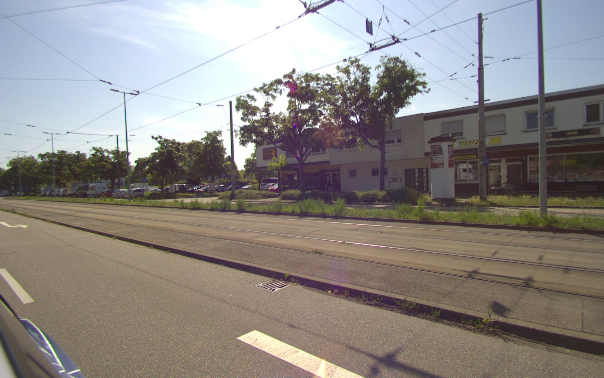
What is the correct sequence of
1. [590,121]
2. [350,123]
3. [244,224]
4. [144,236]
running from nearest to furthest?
[144,236]
[244,224]
[350,123]
[590,121]

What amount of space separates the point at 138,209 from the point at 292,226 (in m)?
16.6

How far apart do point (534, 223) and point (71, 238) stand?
46.6 ft

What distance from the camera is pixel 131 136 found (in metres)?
26.0

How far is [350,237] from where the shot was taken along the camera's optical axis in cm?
834

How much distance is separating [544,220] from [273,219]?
30.7 ft

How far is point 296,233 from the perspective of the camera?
9523 millimetres

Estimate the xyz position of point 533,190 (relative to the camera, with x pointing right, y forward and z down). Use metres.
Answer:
(18.07, 24.01, 0.18)

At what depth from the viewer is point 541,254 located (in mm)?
5840

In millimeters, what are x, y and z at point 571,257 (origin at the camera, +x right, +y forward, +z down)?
(4888, 5587, 1205)

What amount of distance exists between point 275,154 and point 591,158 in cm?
2997

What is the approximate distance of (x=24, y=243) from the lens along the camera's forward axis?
9.41m

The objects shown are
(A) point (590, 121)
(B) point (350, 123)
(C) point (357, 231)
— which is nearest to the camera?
(C) point (357, 231)

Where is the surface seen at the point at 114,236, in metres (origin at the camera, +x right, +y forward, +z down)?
(-6.06, 10.38, 1.56)

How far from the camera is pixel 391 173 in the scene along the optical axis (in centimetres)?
3139

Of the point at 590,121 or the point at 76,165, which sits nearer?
the point at 590,121

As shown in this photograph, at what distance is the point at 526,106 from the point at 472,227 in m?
18.6

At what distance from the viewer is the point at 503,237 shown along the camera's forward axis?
7781mm

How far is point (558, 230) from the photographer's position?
8.09 metres

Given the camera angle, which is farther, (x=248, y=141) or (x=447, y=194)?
(x=248, y=141)

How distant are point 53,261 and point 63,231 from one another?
698cm

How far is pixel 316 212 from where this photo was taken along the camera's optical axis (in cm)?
1348
